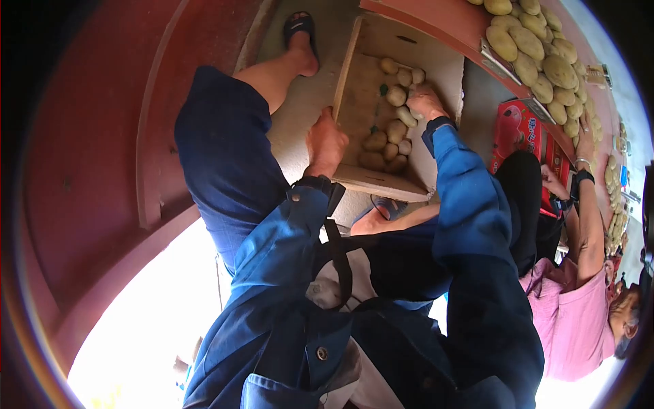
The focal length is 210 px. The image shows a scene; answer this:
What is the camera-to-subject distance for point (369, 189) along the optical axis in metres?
0.45

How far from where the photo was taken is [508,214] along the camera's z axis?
231 millimetres

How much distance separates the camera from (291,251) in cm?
28.3

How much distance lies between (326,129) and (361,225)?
343mm

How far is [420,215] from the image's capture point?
1.494ft

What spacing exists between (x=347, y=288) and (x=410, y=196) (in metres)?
0.24

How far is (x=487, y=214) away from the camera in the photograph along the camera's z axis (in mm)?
224

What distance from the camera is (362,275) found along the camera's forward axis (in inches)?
15.75

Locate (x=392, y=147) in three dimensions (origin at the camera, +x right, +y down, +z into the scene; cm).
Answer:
(16.4, -19.9, 61.3)

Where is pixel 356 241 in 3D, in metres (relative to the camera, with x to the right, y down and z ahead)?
(0.037, 0.064, 0.456)

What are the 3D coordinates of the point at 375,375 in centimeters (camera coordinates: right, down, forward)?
(3.5, 15.6, 15.4)

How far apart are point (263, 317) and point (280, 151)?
53.1cm

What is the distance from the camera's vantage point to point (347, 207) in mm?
707

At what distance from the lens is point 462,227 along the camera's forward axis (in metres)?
0.25

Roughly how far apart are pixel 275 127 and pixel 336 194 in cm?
34.8

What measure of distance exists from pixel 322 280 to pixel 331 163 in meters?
0.21

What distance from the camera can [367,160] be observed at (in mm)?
619
